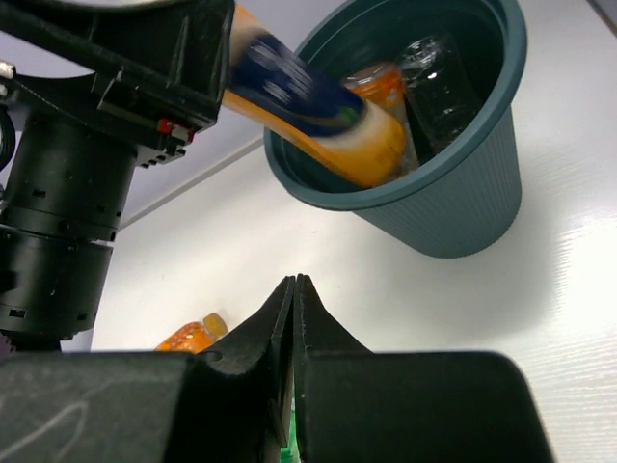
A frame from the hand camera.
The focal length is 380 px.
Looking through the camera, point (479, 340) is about 42.0 centimeters away.
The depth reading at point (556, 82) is 47.1 centimeters.
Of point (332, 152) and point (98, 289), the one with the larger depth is point (332, 152).
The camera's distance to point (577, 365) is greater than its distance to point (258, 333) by 27.5 centimeters.
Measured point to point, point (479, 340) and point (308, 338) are 39.5 centimeters apart.
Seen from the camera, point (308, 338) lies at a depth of 8.6 centimeters.
